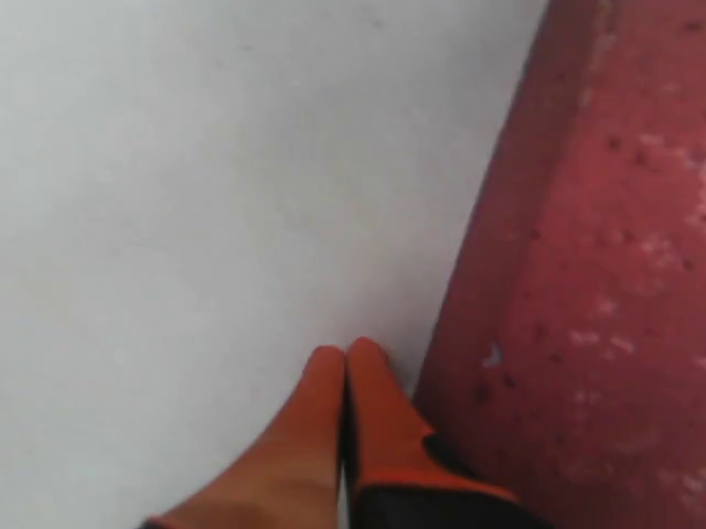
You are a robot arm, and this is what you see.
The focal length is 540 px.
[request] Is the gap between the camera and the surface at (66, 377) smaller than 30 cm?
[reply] Yep.
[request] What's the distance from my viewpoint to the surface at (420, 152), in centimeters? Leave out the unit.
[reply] 11.9
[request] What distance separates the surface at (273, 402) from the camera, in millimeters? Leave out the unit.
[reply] 132
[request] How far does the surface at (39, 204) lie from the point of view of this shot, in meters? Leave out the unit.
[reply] 0.129
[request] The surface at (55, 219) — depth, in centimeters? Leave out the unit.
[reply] 12.9
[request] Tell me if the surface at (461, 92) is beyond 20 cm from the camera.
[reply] Nope.
